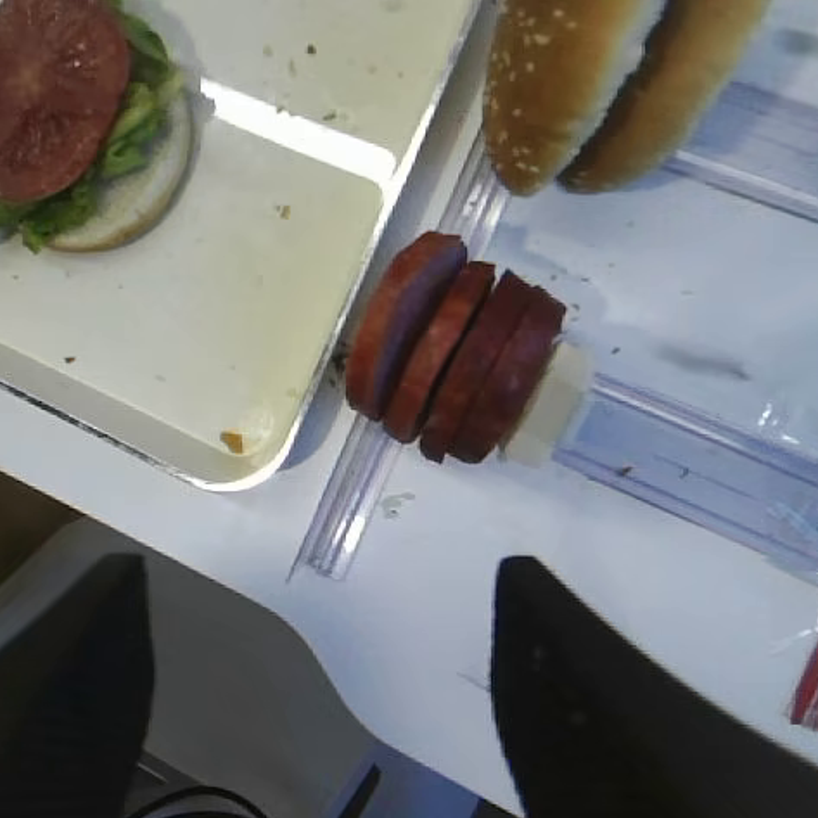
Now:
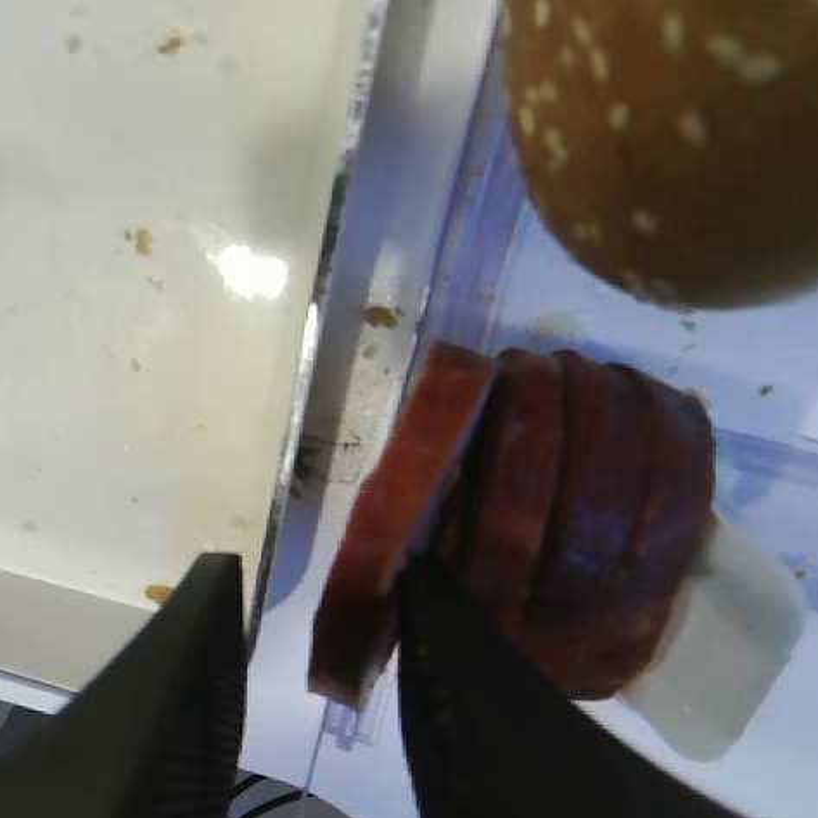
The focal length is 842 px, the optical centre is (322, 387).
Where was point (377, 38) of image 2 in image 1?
[433, 109]
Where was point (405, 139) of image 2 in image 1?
[437, 181]
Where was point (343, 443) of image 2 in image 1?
hidden
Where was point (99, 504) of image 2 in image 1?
[209, 369]
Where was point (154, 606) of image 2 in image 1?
[224, 448]
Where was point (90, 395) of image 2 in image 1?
[227, 297]
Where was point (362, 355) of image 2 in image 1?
hidden
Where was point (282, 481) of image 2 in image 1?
[333, 332]
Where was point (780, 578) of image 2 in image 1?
[584, 369]
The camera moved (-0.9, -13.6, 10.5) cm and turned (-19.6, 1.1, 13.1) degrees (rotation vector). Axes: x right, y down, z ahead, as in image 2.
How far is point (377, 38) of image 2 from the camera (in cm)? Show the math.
In image 1: (433, 109)
Lens distortion: small
With the camera's turn undone = (433, 109) rotated by (19.6, -1.1, -13.1) degrees = (321, -286)
Parallax in y = -286 - 38 = -324 px
Pixels from centre = -286 - 387 = -673 px
Depth = (focal length * move down - pixels from centre * move ahead) / parallax = (842 * (-13.6) - (-673) * 10.5) / (-324) = (-11451.2 - (-7066.5)) / (-324) = -4384.7 / (-324) = 13.5 cm
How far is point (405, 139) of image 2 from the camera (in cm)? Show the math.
In image 1: (437, 181)
Lens distortion: small
With the camera's turn undone = (437, 181) rotated by (19.6, -1.1, -13.1) degrees = (344, -188)
Parallax in y = -188 - 139 = -327 px
Pixels from centre = -188 - 387 = -575 px
Depth = (focal length * move down - pixels from centre * move ahead) / parallax = (842 * (-13.6) - (-575) * 10.5) / (-327) = (-11451.2 - (-6037.5)) / (-327) = -5413.7 / (-327) = 16.6 cm
